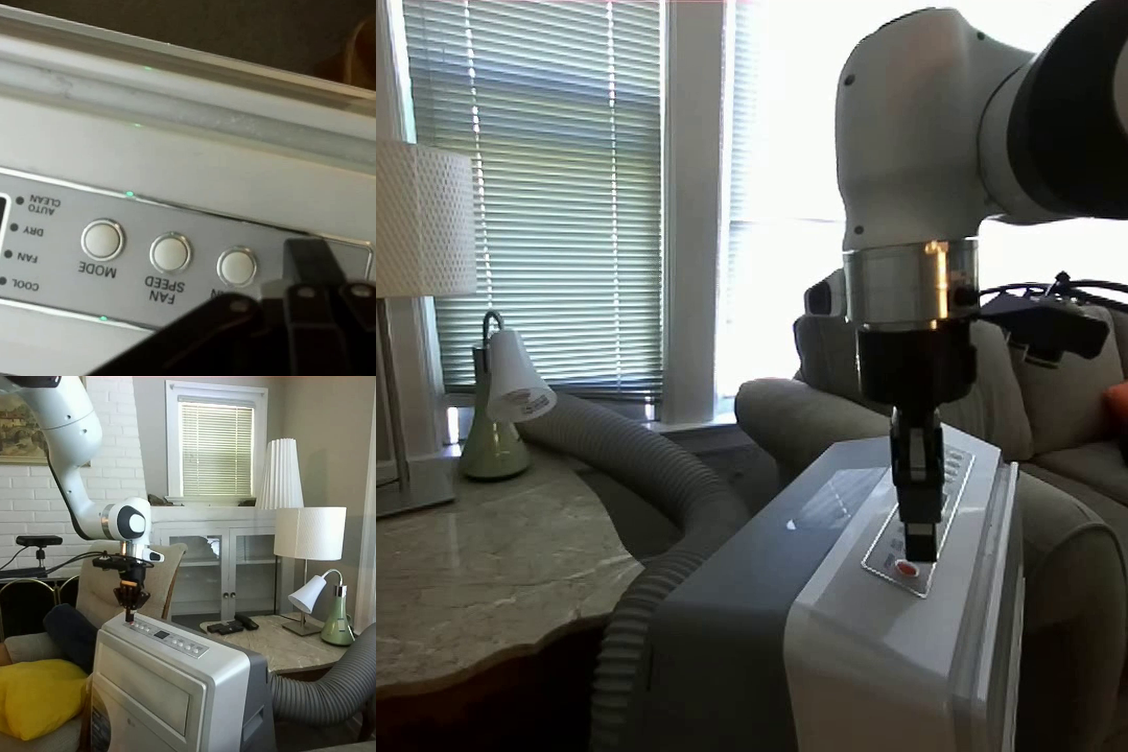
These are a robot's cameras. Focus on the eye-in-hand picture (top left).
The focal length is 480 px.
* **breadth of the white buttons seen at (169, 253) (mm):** 16
